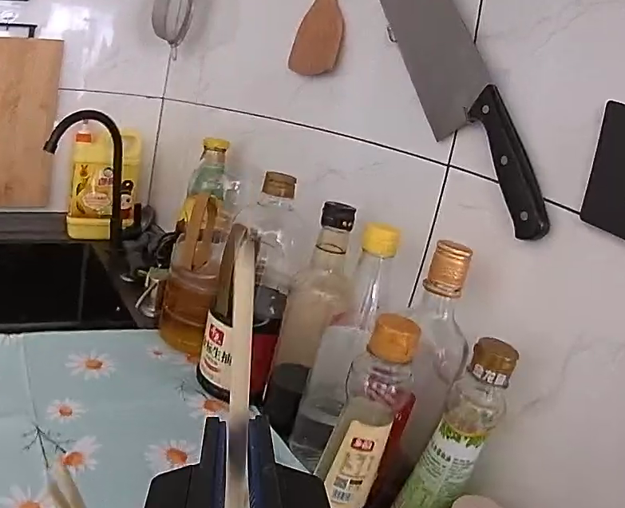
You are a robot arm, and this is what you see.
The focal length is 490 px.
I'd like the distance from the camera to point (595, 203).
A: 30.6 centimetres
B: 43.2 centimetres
A
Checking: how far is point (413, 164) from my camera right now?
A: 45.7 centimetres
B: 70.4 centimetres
A
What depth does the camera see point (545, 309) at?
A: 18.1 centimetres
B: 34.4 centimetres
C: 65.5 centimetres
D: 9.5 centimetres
B
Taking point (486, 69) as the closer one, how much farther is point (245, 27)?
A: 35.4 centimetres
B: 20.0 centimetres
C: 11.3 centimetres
A
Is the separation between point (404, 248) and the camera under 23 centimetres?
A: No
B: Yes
A
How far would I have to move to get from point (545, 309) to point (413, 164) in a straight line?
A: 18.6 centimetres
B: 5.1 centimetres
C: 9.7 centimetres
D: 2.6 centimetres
A
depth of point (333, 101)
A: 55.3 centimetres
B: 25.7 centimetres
A
